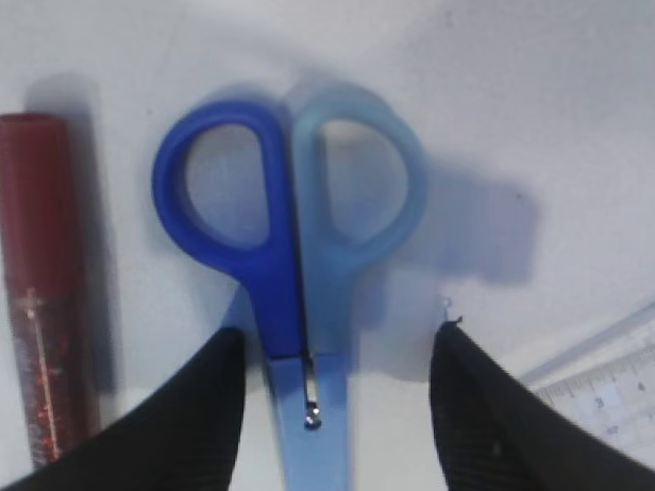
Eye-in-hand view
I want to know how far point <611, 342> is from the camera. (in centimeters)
12.6 centimeters

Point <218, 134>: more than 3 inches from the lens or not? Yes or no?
yes

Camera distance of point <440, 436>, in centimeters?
11.2 centimeters

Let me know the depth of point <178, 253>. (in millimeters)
109 millimeters

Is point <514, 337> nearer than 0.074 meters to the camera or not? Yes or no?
no

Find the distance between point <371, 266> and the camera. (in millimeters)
111 millimeters

